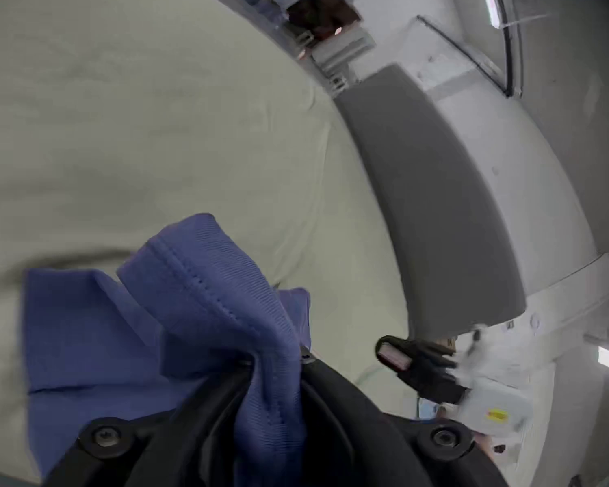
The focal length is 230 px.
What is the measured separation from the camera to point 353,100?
120.3cm

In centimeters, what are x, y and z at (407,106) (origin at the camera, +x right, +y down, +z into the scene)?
(55.2, -69.5, 99.0)

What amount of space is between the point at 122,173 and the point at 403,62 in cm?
901.9

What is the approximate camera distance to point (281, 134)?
1.632 ft

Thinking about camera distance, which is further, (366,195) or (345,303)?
(366,195)

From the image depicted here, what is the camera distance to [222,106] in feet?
1.17

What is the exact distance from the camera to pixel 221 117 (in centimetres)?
34.1

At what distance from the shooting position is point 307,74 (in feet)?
3.53

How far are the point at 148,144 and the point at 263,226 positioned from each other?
0.638 ft

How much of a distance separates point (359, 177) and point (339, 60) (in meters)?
6.17

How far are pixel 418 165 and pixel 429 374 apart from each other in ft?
3.08

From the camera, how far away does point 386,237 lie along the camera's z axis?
3.075ft

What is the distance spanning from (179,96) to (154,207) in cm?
21.3

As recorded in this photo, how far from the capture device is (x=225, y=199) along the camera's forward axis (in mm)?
290

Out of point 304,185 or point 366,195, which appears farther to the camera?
point 366,195

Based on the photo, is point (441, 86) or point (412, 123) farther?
point (441, 86)

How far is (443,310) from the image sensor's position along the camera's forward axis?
0.78 metres

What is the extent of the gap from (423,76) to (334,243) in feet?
28.13

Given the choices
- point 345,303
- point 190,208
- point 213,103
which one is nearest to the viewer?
point 190,208

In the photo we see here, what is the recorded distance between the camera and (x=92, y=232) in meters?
0.14

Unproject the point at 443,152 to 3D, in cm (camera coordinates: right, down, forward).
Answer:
(62.4, -39.4, 86.3)

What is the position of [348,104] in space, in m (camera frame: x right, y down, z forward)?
(0.286, -0.830, 1.224)

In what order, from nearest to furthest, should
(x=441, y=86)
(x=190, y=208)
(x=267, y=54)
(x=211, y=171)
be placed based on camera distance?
(x=190, y=208) → (x=211, y=171) → (x=267, y=54) → (x=441, y=86)
